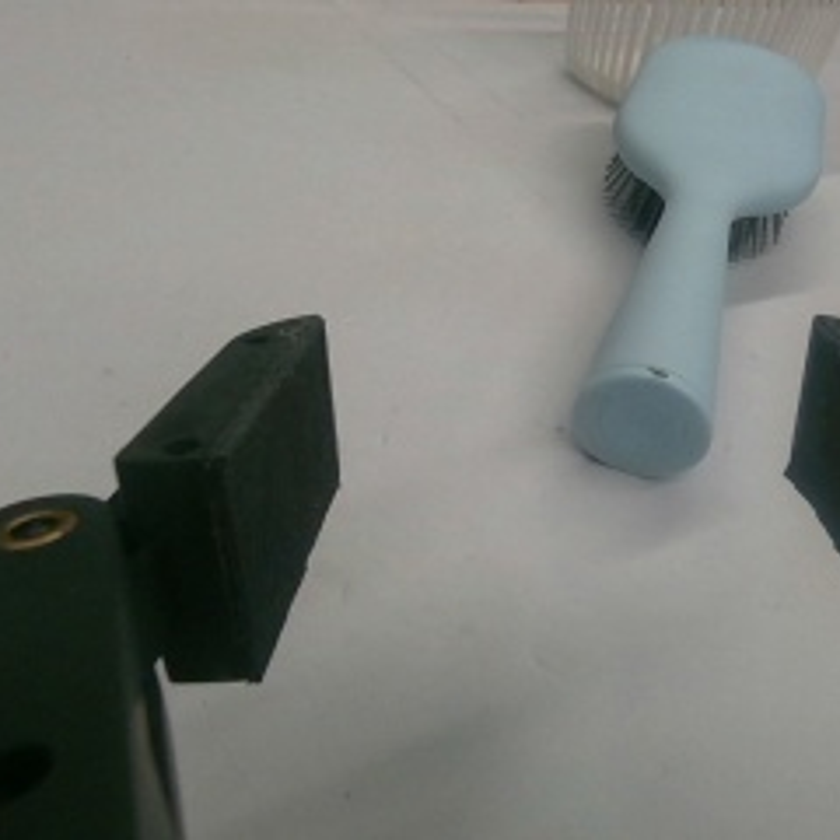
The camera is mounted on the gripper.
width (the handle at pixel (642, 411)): 3 cm.
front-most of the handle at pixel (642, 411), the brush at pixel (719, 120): The handle.
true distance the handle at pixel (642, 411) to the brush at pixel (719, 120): 14 cm.
